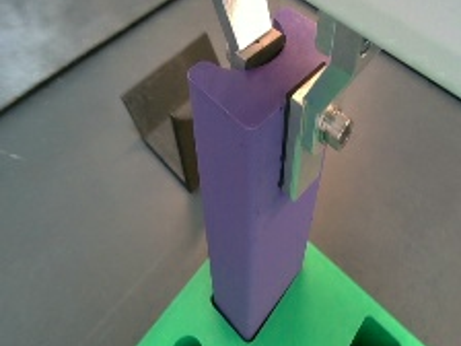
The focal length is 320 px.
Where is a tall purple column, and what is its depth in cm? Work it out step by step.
Location: (256, 237)
Opposite edges: (240, 334), (258, 69)
Size in pixels = sqrt((258 - 240)**2 + (334 - 69)**2) = 266 px
Real size ~ 13.0 cm
Distance from the camera = focal length * real size / size in pixels = 320 * 13.0 / 266 = 15.6 cm
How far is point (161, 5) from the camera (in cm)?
47.6
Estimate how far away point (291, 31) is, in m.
0.14
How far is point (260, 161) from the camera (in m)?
0.12
